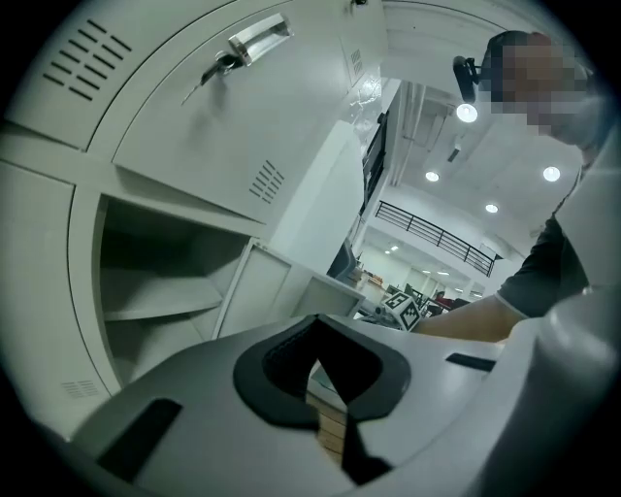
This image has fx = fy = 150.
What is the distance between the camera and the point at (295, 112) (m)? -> about 0.200 meters
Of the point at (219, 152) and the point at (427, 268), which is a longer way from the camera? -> the point at (427, 268)
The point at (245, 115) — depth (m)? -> about 0.141 meters
